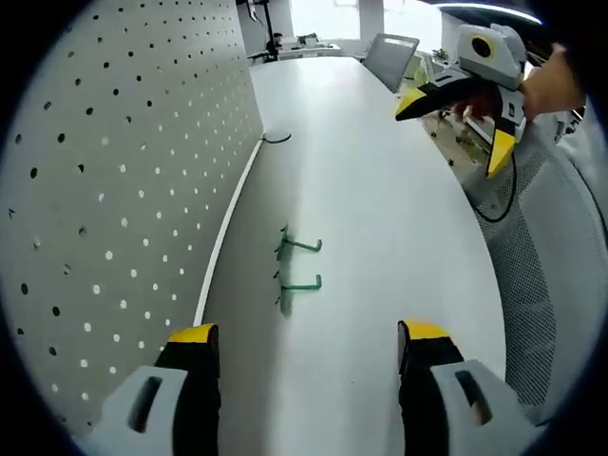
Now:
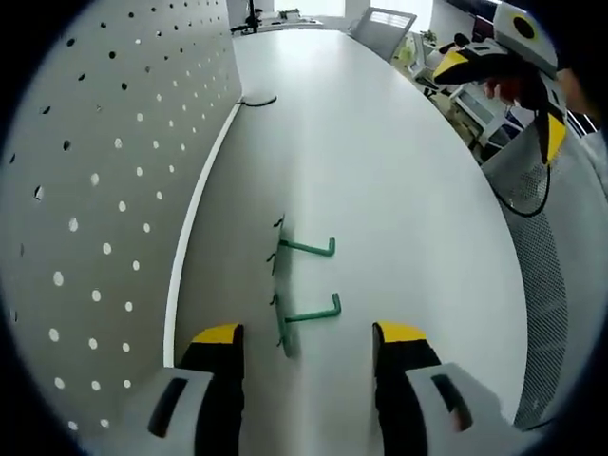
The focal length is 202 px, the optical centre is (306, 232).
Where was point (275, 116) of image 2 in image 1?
[291, 149]
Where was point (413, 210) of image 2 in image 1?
[385, 221]
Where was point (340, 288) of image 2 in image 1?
[323, 272]
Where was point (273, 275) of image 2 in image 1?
[277, 260]
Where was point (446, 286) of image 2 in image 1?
[407, 277]
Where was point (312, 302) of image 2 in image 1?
[301, 279]
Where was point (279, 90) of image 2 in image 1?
[293, 126]
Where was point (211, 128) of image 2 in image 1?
[240, 160]
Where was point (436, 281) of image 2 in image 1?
[398, 272]
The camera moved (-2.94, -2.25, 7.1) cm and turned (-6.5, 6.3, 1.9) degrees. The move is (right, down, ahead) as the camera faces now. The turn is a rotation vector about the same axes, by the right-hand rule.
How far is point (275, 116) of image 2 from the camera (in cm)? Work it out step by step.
Match in image 1: (291, 149)
Lens distortion: too large to triangulate
Depth by eye ≈ 23.2 cm
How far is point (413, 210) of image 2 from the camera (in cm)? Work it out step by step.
Match in image 1: (385, 221)
Lens distortion: too large to triangulate
Depth by eye ≈ 16.3 cm
